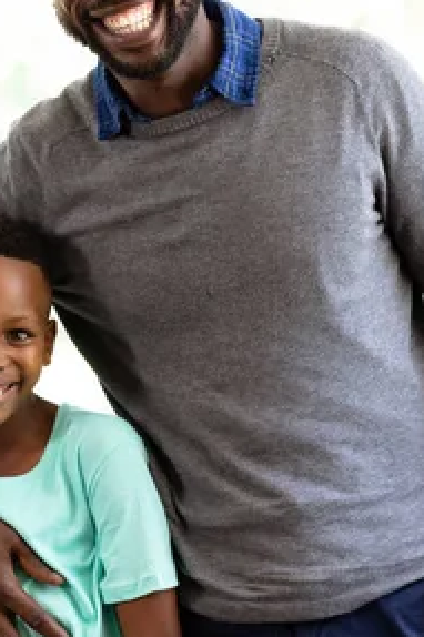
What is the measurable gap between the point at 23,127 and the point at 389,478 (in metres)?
0.48

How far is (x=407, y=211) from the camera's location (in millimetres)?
1463

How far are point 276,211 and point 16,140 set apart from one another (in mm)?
282

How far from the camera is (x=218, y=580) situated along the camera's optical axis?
1.47 meters

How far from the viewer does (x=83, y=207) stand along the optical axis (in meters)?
1.51

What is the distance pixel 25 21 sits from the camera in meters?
3.49

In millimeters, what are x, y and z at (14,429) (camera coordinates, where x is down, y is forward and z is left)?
(101, 1499, 180)

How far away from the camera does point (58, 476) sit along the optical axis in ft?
4.81

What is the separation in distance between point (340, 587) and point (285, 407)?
0.55 ft

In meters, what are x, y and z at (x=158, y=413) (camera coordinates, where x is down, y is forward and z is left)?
(0.09, 1.50, 0.05)

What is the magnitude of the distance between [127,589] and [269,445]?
18 cm

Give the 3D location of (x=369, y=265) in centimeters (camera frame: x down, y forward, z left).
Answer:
(-5, 146, -14)

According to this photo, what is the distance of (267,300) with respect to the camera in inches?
57.0

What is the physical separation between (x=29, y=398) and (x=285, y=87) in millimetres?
363

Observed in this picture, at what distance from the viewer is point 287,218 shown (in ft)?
4.72

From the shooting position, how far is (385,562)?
1.46m

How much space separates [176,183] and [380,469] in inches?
12.4

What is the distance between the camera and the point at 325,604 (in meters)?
1.44
